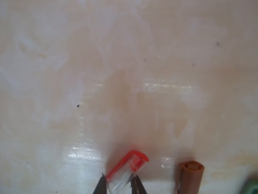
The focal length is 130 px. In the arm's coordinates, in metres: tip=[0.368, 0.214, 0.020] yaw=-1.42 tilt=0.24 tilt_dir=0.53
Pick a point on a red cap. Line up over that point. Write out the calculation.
Red cap: at (127, 171)
Spot straight below the gripper: (117, 182)
Gap right in the picture ~ 0.007 m
Gap up in the picture ~ 0.011 m
Picture right, in the arm's axes = (cos(yaw), sin(yaw)) = (cos(-1.42), sin(-1.42)) = (0.150, -0.989)
Picture up, in the arm's axes = (-sin(yaw), cos(yaw)) = (0.989, 0.150)
Move = gap right * picture right + gap up * picture up = 0.007 * (0.150, -0.989) + 0.011 * (0.989, 0.150) = (0.012, -0.005) m
New position = tip + move = (0.368, 0.214) + (0.012, -0.005) = (0.380, 0.209) m
Distance to move = sqrt(0.012**2 + (-0.005)**2) = 0.013 m
Already lined up (within 0.02 m)? 0.013 < 0.02, so yes
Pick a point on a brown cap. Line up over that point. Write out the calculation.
Brown cap: at (189, 189)
Spot straight below the gripper: (117, 182)
Gap right in the picture ~ 0.049 m
Gap up in the picture ~ 0.002 m
Picture right, in the arm's axes = (cos(yaw), sin(yaw)) = (cos(-1.42), sin(-1.42)) = (0.150, -0.989)
Picture up, in the arm's axes = (-sin(yaw), cos(yaw)) = (0.989, 0.150)
Move = gap right * picture right + gap up * picture up = 0.049 * (0.150, -0.989) + 0.002 * (0.989, 0.150) = (0.009, -0.048) m
New position = tip + move = (0.368, 0.214) + (0.009, -0.048) = (0.377, 0.166) m
Distance to move = sqrt(0.009**2 + (-0.048)**2) = 0.049 m
Already lined up (within 0.02 m)? 0.049 >= 0.02, so no
